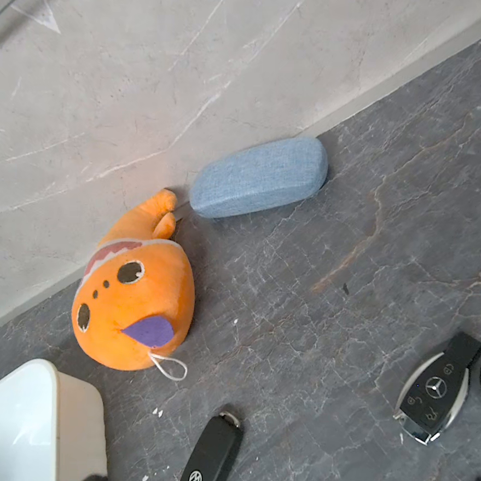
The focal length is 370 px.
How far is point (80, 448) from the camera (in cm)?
32.0
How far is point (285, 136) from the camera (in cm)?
42.8
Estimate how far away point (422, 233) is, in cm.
30.0
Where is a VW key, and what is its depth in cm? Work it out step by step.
Location: (210, 462)
Opposite edges: (192, 451), (230, 469)
Span in pixels = √((230 - 192)² + (469 - 451)²) = 42 px
True span ≈ 3.4 cm
Distance from the camera = focal length × true span / span in pixels = 370 × 3.4 / 42 = 30.0 cm
